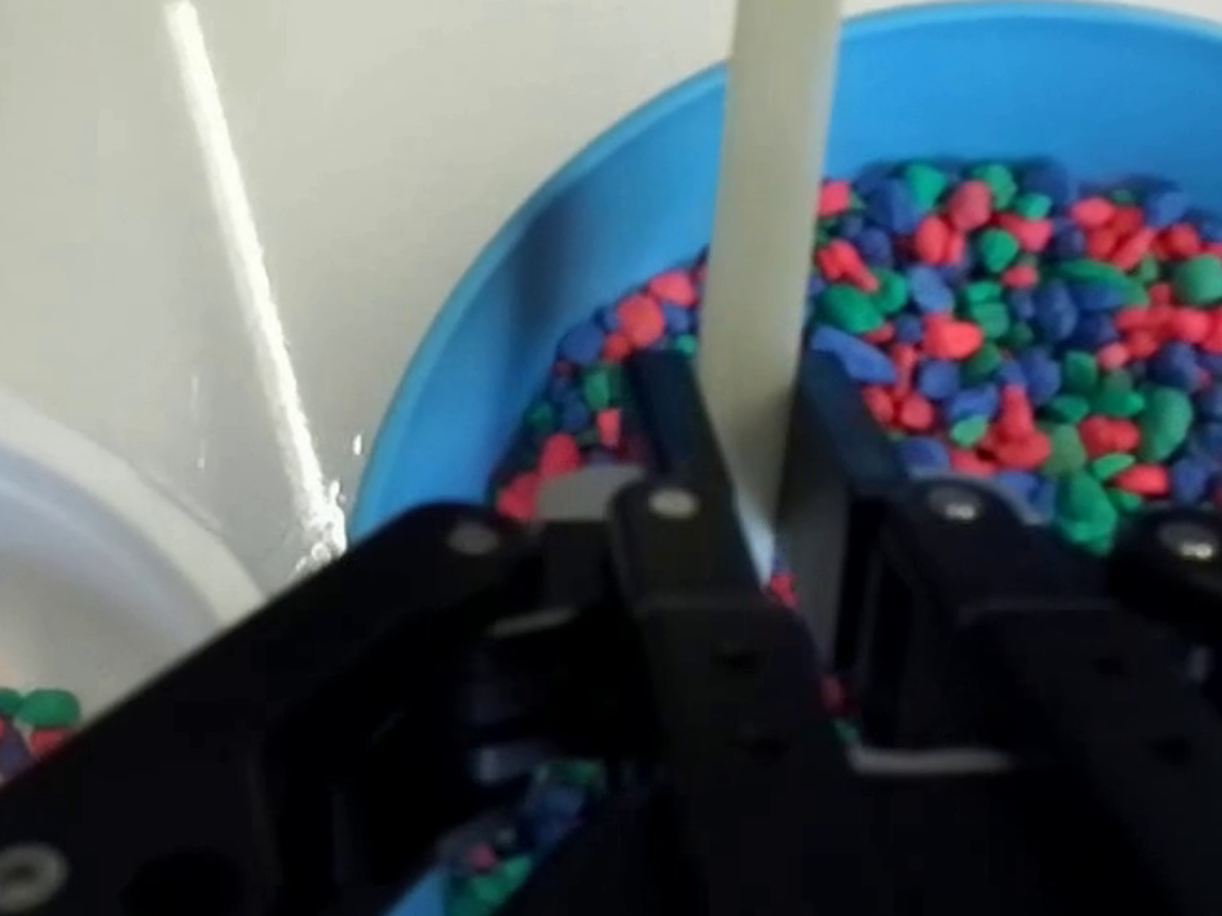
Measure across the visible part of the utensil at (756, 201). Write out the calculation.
Real size ~ 1.1 cm
Edge pixels: (716, 197), (815, 209)
Size in the image = sqrt((815 - 716)**2 + (209 - 197)**2) = 100 px
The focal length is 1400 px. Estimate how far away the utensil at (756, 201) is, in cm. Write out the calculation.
Depth = focal length * real size / size in the image = 1400 * 1.1 / 100 = 15.4 cm
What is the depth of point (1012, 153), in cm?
20.2
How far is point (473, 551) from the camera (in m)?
0.118
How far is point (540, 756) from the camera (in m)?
0.125
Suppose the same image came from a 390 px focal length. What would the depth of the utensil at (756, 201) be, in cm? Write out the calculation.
Depth = focal length * real size / size in the image = 390 * 1.1 / 100 = 4.3 cm
